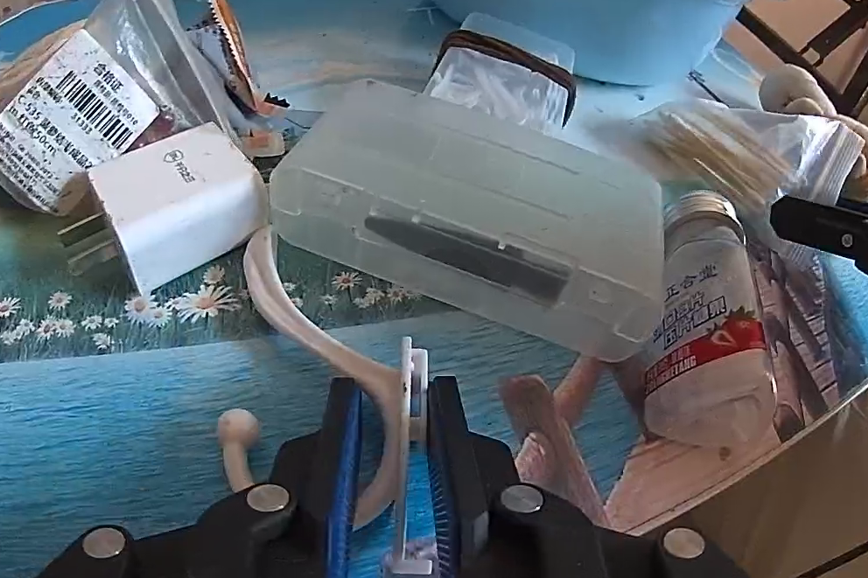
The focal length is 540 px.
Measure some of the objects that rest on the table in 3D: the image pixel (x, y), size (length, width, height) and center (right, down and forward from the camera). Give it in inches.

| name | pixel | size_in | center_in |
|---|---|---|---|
| white power adapter | [174, 205] | [1.7, 1.4, 1.0] | [-2.9, -0.8, 5.6] |
| small clear plastic box | [517, 226] | [4.2, 2.2, 1.2] | [0.5, -0.8, 6.2] |

